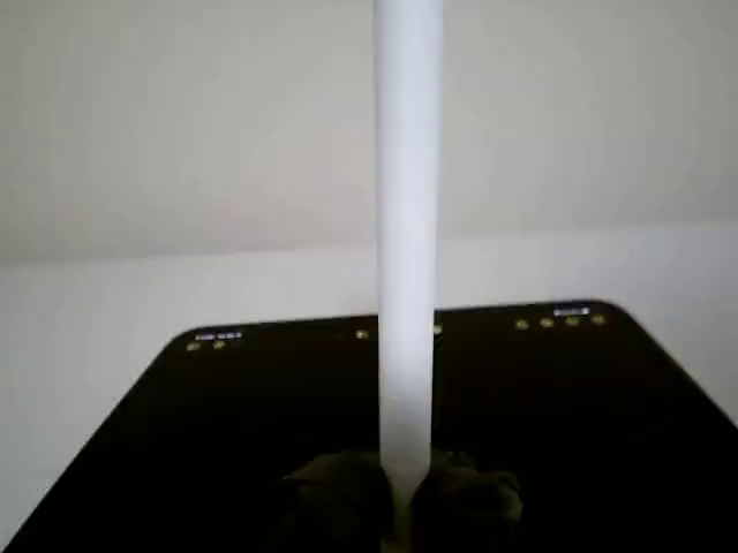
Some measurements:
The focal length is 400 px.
1. I'd like the distance from the camera to pixel (344, 38). Use centimetres. Leave out the unit.
27
2. What's the range from the camera to pixel (697, 192)? Use centimetres. Leave out the unit.
28
3. Distance of pixel (270, 188) from the lens? Use centimetres. Leave out the unit.
32
